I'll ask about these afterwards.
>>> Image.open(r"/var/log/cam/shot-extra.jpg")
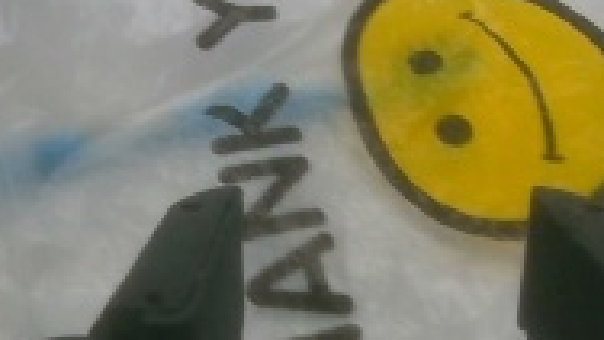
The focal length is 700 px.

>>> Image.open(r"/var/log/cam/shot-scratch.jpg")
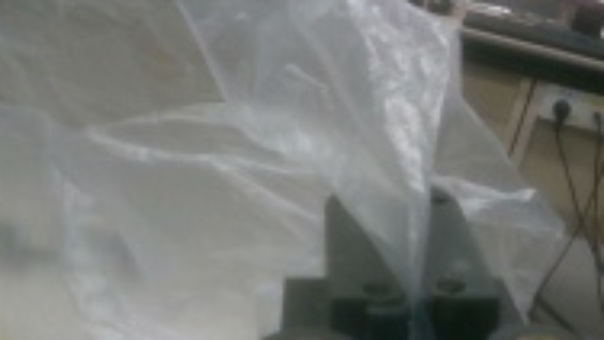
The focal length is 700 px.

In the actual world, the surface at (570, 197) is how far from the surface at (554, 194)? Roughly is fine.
4 cm
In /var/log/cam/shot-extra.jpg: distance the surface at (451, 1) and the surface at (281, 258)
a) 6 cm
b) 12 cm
b
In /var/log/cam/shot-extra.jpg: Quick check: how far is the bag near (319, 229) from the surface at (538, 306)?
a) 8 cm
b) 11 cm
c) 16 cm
b
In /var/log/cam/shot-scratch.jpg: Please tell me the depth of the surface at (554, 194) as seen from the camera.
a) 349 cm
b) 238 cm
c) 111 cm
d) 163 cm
d
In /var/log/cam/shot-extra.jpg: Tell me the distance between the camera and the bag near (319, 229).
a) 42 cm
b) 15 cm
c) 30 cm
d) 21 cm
d
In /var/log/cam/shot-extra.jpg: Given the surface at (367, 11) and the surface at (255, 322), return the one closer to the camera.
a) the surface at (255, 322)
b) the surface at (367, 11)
a
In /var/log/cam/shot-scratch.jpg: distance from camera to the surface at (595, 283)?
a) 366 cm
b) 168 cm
b
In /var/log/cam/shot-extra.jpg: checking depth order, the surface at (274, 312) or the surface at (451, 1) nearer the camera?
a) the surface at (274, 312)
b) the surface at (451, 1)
a
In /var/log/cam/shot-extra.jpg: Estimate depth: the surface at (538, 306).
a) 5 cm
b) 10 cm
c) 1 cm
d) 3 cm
b
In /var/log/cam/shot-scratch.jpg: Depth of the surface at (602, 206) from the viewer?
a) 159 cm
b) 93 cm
a
